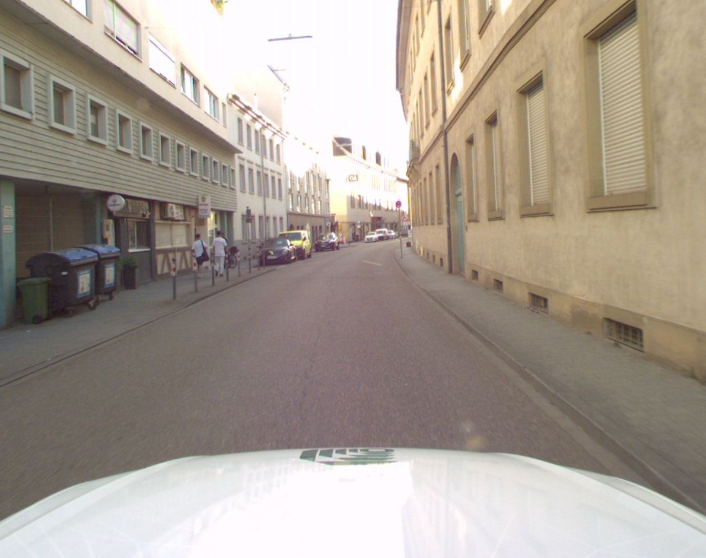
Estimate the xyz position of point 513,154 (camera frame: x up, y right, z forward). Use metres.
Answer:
(2.30, 2.97, 10.64)

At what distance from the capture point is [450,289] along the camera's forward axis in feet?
45.5

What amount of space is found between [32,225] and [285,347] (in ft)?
40.1

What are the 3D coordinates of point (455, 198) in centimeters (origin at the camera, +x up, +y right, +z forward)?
(272, 346, 1954)

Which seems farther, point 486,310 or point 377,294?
point 377,294

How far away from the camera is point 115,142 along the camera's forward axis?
16539mm

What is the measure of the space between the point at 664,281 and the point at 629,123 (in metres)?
1.97

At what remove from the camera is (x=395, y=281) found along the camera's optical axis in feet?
59.2

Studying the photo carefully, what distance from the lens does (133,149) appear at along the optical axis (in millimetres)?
17886

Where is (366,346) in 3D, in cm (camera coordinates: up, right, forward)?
(-87, 17, 773)

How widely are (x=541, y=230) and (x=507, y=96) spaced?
9.81 ft

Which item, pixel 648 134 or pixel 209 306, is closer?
pixel 648 134

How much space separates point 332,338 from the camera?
335 inches

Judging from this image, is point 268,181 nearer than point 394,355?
No

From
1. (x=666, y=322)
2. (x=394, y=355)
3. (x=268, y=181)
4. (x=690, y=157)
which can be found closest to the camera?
(x=690, y=157)

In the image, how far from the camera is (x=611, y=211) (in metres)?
6.92

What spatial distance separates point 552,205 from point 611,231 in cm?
191

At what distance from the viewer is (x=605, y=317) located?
7.41 m

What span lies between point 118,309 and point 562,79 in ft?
34.2

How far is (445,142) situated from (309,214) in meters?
39.1

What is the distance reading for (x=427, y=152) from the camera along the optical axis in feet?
82.8

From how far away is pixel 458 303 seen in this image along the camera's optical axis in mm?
11522

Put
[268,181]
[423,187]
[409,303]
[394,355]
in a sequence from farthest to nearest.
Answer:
[268,181] > [423,187] > [409,303] > [394,355]
